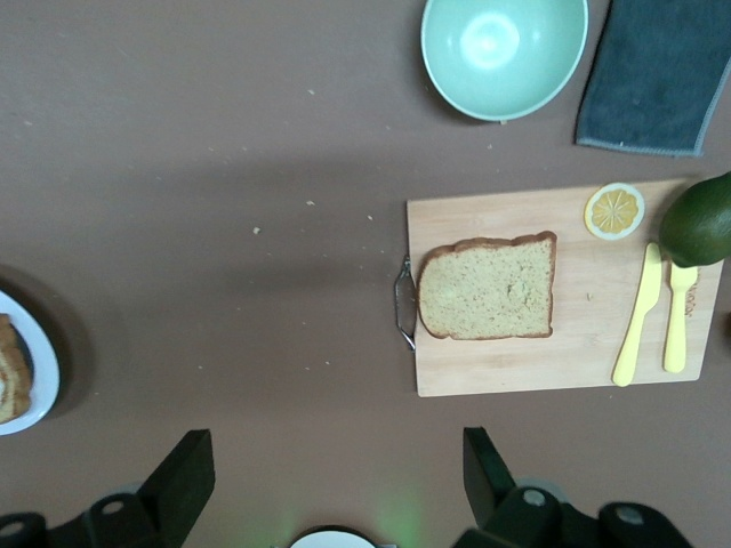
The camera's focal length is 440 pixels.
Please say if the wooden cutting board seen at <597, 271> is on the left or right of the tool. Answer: right
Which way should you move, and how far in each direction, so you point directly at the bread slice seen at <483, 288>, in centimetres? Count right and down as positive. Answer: +13.5, -1.2
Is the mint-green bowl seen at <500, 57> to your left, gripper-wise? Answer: no
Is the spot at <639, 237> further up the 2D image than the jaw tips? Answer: yes
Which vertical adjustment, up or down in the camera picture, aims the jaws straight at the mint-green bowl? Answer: up
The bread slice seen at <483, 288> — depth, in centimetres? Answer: 46.3
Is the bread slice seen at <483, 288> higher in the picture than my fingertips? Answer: yes
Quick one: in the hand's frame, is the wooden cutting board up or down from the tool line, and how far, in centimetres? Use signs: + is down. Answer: -2.9
